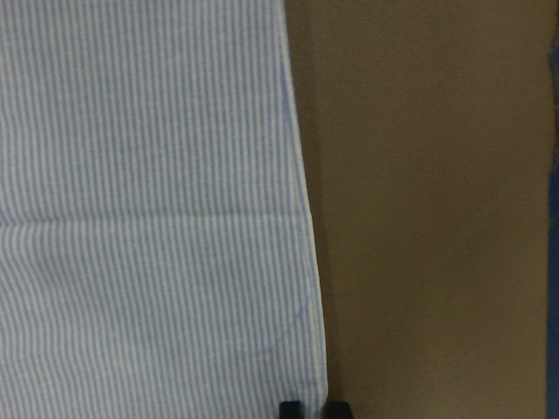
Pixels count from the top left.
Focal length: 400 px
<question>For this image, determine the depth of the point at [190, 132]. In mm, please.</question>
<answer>137 mm.</answer>
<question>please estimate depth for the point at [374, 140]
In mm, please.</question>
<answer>139 mm.</answer>
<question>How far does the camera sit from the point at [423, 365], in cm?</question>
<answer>15.1 cm.</answer>
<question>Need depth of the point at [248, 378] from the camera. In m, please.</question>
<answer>0.150 m.</answer>
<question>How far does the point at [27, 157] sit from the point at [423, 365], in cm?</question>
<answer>15.9 cm.</answer>
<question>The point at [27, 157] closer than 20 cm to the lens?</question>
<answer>Yes.</answer>
